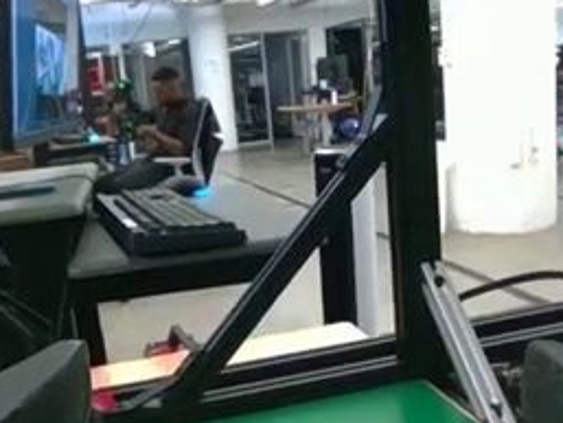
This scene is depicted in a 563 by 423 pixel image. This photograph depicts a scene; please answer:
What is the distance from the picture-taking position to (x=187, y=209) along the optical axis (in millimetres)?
1074

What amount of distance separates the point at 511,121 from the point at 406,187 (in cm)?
358.9

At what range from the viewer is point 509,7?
12.600 ft

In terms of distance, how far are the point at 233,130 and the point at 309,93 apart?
0.590 metres

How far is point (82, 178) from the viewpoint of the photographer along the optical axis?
3.777ft

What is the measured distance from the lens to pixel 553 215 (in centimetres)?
421.3

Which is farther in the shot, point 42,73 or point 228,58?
point 228,58

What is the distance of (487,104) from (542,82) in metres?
0.332

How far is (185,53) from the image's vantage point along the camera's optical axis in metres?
4.852

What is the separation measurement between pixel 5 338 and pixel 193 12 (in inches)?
177.95

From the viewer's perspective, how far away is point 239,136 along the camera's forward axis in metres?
5.002

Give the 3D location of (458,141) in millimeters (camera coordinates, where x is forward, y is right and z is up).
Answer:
(4053, 984, 387)

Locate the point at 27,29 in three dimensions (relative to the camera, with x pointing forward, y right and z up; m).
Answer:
(0.887, -0.321, 0.228)

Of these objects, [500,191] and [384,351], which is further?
[500,191]

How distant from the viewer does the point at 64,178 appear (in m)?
1.154

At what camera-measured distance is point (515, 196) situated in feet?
13.286

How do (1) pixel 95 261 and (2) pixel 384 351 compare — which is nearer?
(2) pixel 384 351

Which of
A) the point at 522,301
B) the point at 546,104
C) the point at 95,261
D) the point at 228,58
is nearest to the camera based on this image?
the point at 522,301

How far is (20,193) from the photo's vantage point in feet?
3.334

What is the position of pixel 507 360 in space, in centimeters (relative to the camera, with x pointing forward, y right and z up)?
(66.3, 20.8, -13.9)

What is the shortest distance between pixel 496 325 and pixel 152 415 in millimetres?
345

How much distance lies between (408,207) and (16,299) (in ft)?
1.085

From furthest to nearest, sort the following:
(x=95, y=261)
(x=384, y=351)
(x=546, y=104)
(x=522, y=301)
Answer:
(x=546, y=104)
(x=95, y=261)
(x=522, y=301)
(x=384, y=351)
